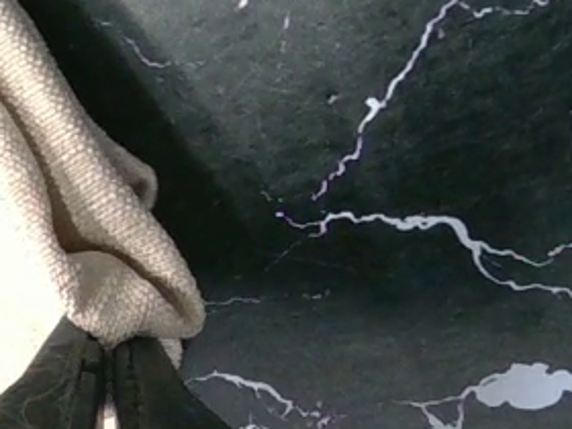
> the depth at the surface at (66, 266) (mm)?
135
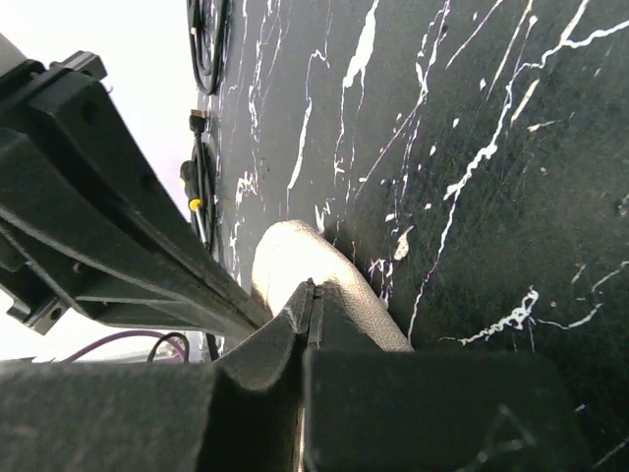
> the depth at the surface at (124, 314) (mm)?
198
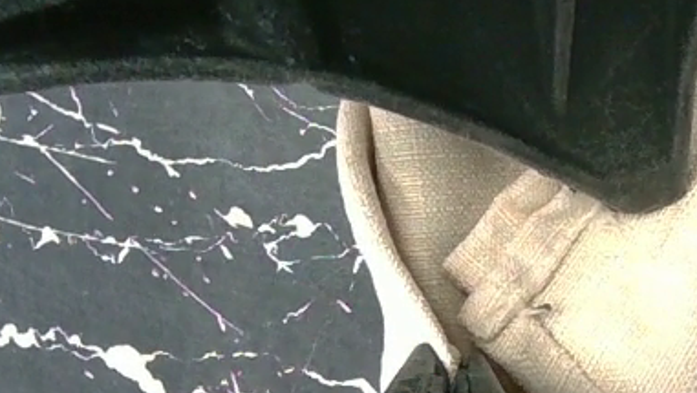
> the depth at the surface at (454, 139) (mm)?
164
